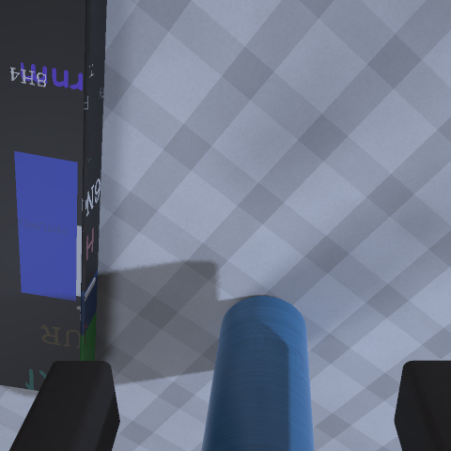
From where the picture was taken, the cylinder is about 151 millimetres away.
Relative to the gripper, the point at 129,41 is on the left.
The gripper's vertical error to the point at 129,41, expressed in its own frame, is 71 millimetres up.
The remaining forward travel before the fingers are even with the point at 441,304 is 59 millimetres.
